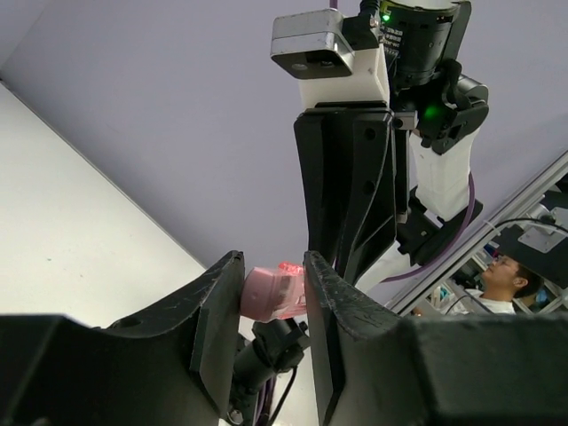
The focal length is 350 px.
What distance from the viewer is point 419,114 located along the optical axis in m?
0.31

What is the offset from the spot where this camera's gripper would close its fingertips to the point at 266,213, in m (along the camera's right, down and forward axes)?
(-0.040, -0.027, 0.663)

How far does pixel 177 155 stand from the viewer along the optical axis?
2.598ft

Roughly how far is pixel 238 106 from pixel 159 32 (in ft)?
0.74

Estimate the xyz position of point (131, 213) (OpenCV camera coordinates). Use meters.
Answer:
(-0.317, -0.009, 0.709)

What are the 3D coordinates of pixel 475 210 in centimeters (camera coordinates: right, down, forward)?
(27.2, -1.0, 49.7)

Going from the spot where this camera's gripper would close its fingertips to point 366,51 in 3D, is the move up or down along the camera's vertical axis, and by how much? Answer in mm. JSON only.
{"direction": "up", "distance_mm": 114}

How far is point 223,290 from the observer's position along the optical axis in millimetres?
105

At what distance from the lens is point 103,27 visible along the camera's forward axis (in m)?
0.74

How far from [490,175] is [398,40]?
0.65m

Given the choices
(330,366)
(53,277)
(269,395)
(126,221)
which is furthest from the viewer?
(126,221)

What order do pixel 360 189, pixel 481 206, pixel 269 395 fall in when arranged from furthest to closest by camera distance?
pixel 269 395, pixel 481 206, pixel 360 189

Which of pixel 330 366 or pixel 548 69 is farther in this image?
pixel 548 69

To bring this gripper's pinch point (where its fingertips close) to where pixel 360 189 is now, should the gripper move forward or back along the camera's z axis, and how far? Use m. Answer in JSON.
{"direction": "forward", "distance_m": 0.069}

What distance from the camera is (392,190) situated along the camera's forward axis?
235 mm

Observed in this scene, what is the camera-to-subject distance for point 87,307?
44.1 cm

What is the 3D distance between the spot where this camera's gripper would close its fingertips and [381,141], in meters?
0.10

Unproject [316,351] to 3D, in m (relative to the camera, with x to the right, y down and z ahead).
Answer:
(0.009, 0.040, 0.103)

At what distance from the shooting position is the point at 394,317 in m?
0.08

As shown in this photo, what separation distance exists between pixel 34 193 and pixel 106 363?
0.60 meters

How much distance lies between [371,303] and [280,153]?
28.21 inches

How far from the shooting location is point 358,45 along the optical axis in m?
0.20

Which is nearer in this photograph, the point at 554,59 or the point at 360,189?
the point at 360,189

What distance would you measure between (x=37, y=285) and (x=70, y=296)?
39mm

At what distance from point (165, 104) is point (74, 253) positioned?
41.1 cm

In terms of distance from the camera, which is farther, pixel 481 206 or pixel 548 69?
pixel 548 69

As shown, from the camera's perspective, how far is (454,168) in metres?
0.41
